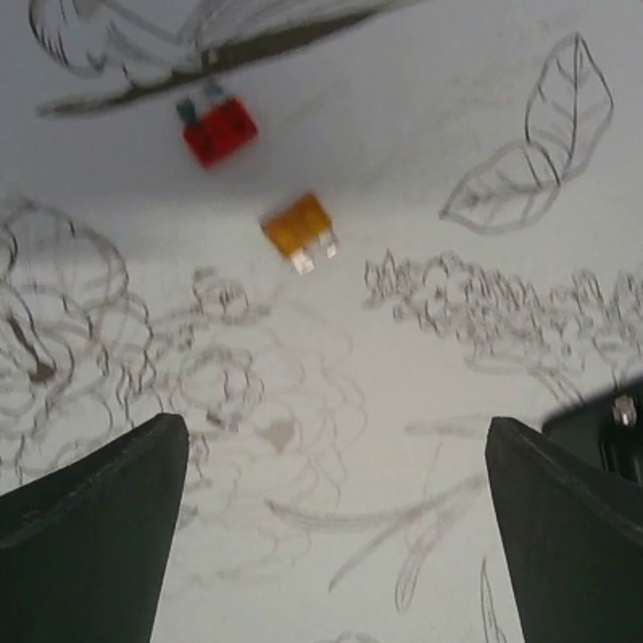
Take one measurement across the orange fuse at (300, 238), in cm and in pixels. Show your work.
True size ≈ 1.8 cm
Opposite edges: (280, 252), (329, 219)
Size in pixels = √((329 − 280)² + (252 − 219)²) = 59 px
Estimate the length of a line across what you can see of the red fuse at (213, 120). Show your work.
True size ≈ 1.9 cm
Opposite edges: (185, 140), (240, 103)
Size in pixels = √((240 − 185)² + (140 − 103)²) = 66 px
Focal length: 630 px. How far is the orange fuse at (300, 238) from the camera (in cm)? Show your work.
Depth = focal length × true size / size in pixels = 630 × 1.8 / 59 = 19.2 cm
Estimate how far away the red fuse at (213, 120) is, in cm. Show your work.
Depth = focal length × true size / size in pixels = 630 × 1.9 / 66 = 18.1 cm
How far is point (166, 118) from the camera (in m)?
0.17
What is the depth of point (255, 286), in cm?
19.7
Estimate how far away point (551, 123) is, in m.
0.20
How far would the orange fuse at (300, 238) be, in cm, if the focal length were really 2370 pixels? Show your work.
Depth = focal length × true size / size in pixels = 2370 × 1.8 / 59 = 72.3 cm
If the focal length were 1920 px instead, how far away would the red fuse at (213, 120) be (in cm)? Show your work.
Depth = focal length × true size / size in pixels = 1920 × 1.9 / 66 = 55.3 cm
